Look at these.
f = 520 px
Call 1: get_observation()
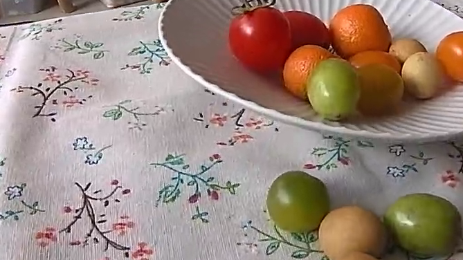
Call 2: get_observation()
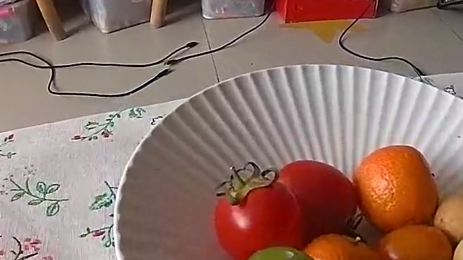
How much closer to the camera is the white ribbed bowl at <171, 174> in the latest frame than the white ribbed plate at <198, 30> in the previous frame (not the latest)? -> 6.7 centimeters
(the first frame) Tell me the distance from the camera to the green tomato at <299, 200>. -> about 22.0 centimeters
